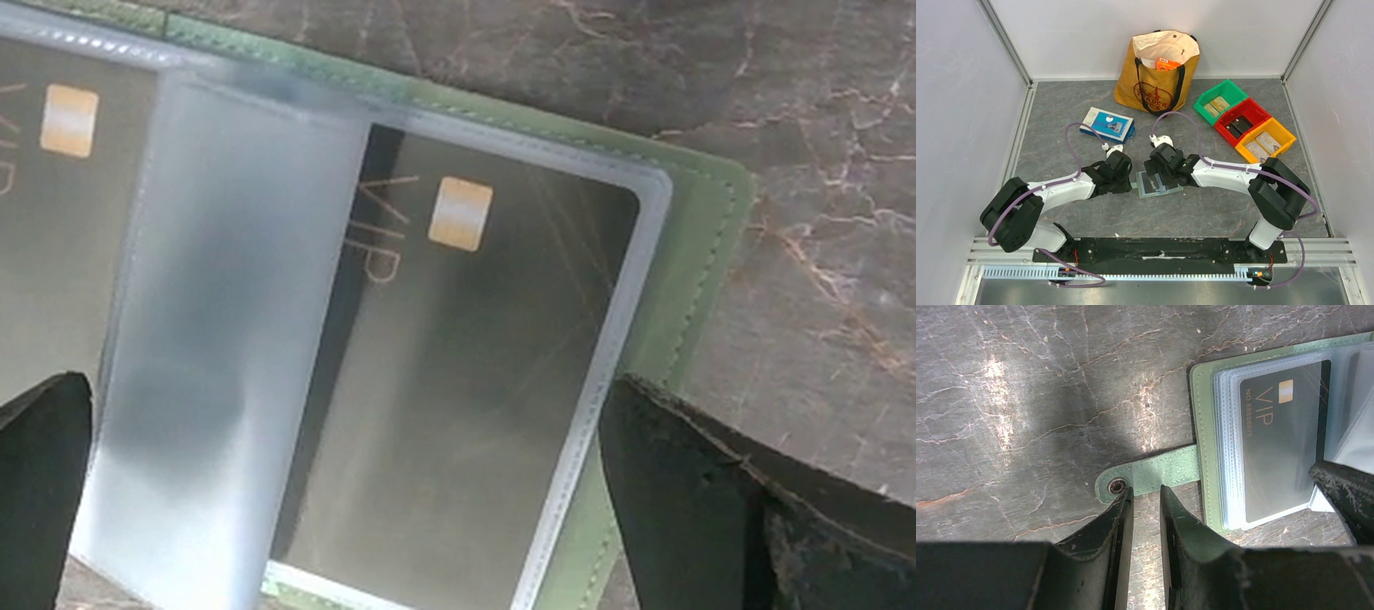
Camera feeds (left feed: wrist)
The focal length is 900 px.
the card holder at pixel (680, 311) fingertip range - 0.068 meters
